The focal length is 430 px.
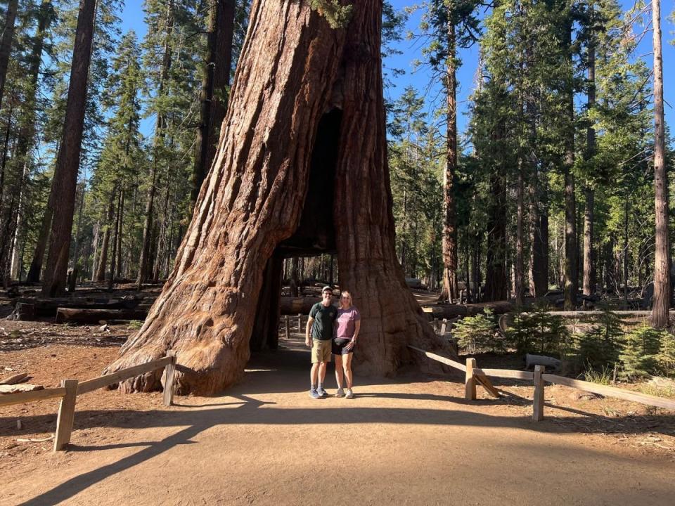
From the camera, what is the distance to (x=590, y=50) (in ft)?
78.4

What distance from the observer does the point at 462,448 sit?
4773 millimetres

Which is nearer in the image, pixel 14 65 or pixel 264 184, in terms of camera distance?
pixel 264 184

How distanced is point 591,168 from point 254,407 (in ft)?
55.1

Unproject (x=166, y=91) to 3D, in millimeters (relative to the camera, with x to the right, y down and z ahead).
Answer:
(-9314, -8853, 23281)

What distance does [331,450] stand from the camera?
15.1 feet

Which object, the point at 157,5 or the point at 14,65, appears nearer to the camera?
the point at 157,5

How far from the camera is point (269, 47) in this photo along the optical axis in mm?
9430

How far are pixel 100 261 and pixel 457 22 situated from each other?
27.9m

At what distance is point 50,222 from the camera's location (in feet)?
66.4

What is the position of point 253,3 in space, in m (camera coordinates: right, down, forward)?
(-2.06, -6.12, 10.43)

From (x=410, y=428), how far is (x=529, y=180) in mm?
16611

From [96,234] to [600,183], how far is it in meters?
52.2

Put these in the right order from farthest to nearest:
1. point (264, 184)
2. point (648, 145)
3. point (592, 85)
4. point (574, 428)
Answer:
point (592, 85) → point (648, 145) → point (264, 184) → point (574, 428)

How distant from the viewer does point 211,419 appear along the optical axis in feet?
18.6

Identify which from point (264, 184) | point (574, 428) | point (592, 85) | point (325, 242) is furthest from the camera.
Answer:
point (592, 85)

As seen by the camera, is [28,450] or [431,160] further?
[431,160]

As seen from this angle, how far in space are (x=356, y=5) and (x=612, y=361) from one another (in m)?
10.3

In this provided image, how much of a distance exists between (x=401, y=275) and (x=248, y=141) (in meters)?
4.68

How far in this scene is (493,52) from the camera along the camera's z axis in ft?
64.6

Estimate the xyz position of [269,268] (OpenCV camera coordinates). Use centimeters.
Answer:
(-196, 44, 1232)

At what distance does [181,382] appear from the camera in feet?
21.9

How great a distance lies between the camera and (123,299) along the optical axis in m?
15.1
